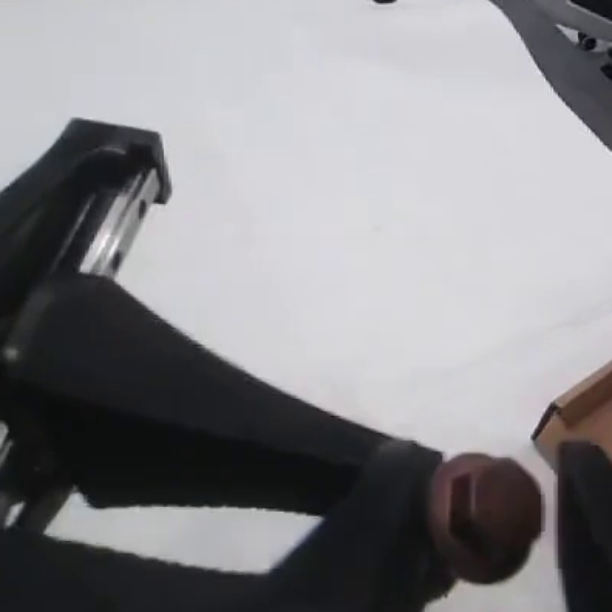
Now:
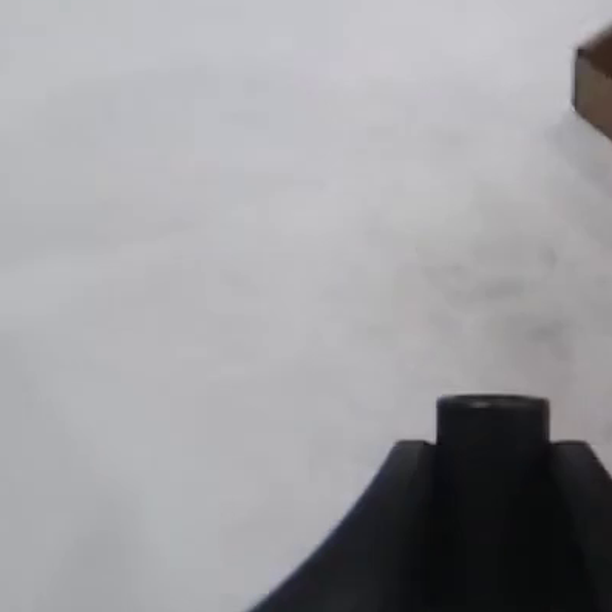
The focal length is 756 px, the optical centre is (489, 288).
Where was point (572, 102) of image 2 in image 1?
[532, 438]
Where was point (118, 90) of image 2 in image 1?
hidden
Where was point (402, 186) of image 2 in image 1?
hidden
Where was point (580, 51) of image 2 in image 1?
[554, 407]
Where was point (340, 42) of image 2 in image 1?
[302, 320]
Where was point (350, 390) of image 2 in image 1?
out of view
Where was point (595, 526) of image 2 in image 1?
on the gripper
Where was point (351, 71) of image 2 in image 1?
[309, 360]
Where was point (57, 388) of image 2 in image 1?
out of view
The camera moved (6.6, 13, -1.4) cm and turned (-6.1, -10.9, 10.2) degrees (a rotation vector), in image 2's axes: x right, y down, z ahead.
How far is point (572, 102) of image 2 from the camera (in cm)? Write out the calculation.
Same point in image 1: (532, 438)
Lens distortion: small
Corrected for the turn = (532, 438) rotated by (6.1, 10.9, -10.2) degrees = (697, 336)
Parallax in y = 336 − 102 = 234 px
Pixels from centre = 336 − 288 = 48 px
Depth = (focal length × move down − pixels from centre × move ahead) / parallax = (756 × 13 − 48 × (-1.4)) / 234 = (9828 − (-67.2)) / 234 = 9895.2 / 234 = 42.3 cm
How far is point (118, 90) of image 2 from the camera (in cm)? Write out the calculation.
Same point in image 1: hidden, so can't triangulate
Depth ≈ 43.1 cm
